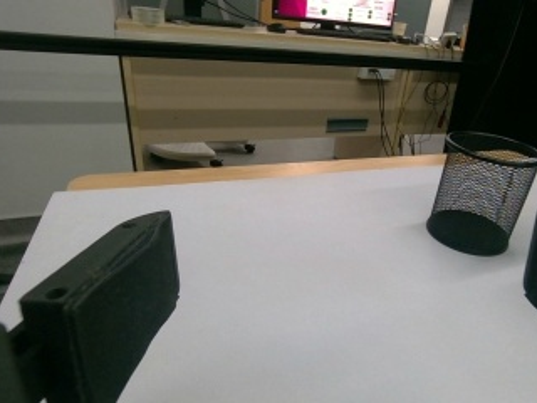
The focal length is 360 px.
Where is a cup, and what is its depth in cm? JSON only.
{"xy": [492, 163], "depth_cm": 30.8}
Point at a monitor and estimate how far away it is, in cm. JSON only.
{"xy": [338, 15], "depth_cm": 172.5}
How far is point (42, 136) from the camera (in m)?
1.210
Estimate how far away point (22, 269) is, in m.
0.269
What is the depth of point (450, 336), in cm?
25.2
